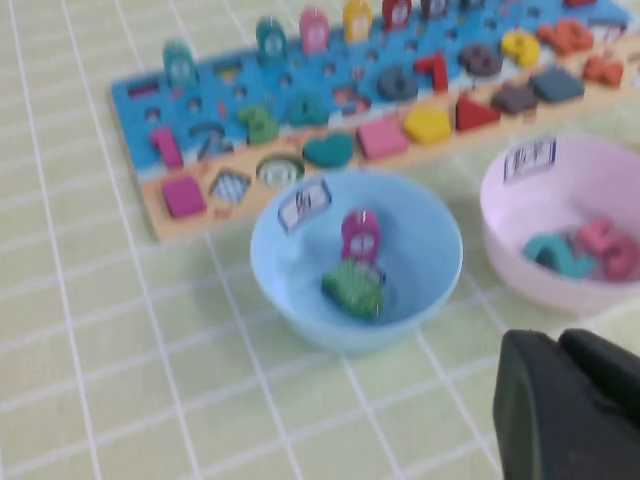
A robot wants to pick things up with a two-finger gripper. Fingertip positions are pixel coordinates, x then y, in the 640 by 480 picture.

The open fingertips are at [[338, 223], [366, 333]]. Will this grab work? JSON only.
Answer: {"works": true}

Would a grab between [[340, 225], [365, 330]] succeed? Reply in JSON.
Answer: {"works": true}

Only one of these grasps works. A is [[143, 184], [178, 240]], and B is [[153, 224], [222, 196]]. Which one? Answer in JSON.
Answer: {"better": "B", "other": "slips"}

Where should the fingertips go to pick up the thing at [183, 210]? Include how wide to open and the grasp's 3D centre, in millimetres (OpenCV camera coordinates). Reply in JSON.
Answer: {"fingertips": [[151, 213], [217, 191]], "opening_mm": 47, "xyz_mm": [-94, -31, 420]}

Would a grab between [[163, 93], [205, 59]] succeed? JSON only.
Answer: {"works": true}

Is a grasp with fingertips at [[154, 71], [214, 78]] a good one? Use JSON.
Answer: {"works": true}

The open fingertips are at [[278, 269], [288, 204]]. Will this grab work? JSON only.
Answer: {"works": false, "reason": "finger_hits_object"}

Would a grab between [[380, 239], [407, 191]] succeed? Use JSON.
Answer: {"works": true}

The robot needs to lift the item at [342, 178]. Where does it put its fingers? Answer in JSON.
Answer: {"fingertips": [[411, 272], [474, 272]]}

